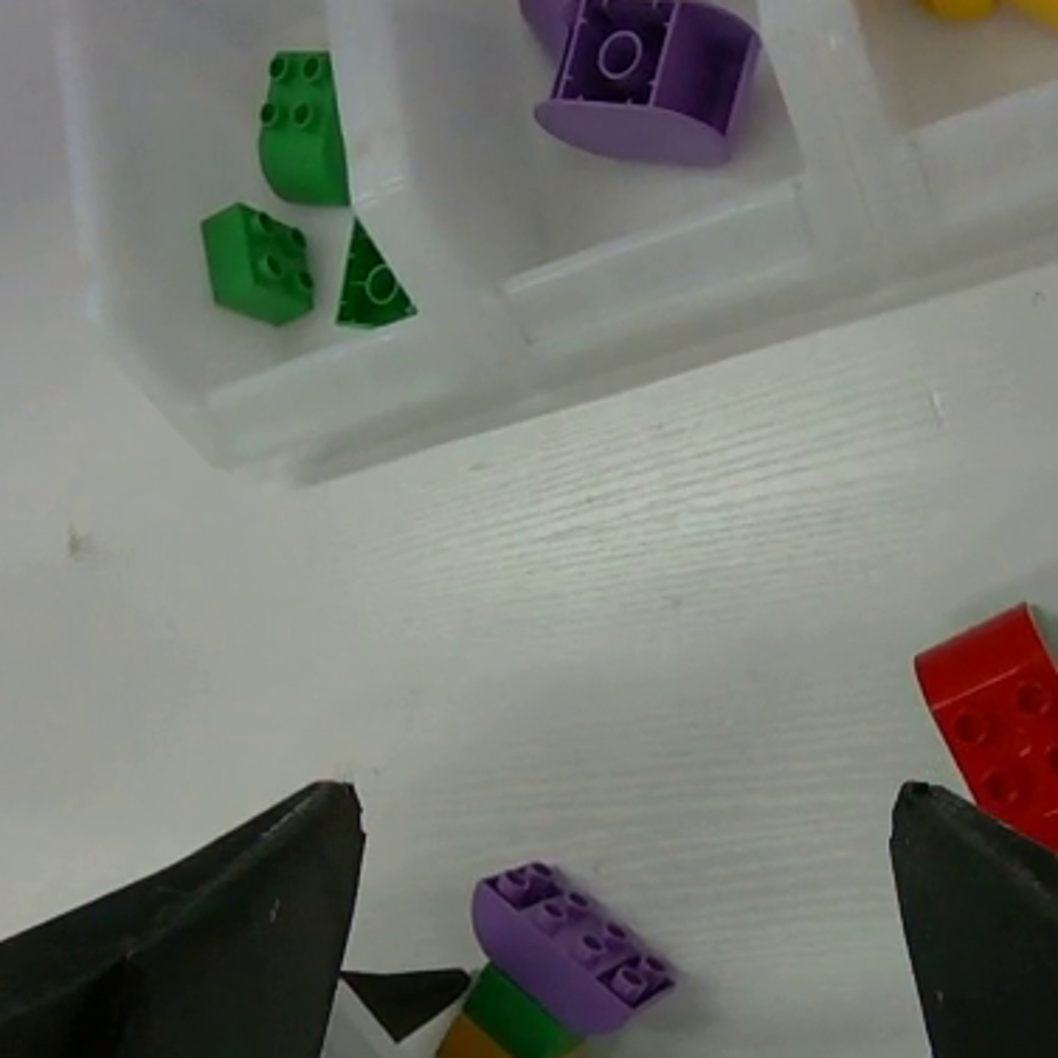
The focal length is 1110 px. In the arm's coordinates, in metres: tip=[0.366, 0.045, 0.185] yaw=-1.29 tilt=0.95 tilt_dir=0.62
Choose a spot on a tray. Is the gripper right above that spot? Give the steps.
Tray: at (572, 350)
Where the gripper would land: (908, 736)
Offset right in the picture: about -0.090 m
Offset up in the picture: about 0.114 m
Picture right, in the arm's axes = (cos(yaw), sin(yaw)) = (cos(-1.29), sin(-1.29)) = (0.277, -0.961)
Picture up, in the arm's axes = (-sin(yaw), cos(yaw)) = (0.961, 0.277)
Move = offset right * picture right + offset up * picture up = -0.090 * (0.277, -0.961) + 0.114 * (0.961, 0.277) = (0.085, 0.118) m
Target = tip + move = (0.366, 0.045) + (0.085, 0.118) = (0.451, 0.163) m
Length of the move = sqrt(0.085^2 + 0.118^2) = 0.145 m
Lined up (within 0.02 m)? 0.145 >= 0.02, so no
